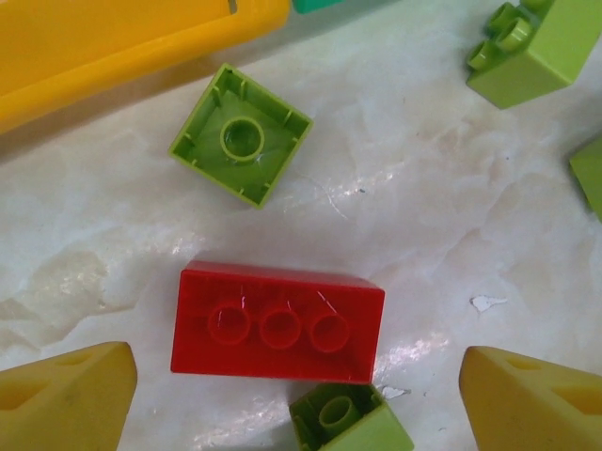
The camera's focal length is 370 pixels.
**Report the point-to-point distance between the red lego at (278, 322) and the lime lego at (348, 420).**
~3.8 centimeters

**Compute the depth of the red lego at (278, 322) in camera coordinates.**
~11.7 centimeters

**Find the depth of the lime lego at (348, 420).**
~11.7 centimeters

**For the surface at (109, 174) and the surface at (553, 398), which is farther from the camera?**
the surface at (109, 174)

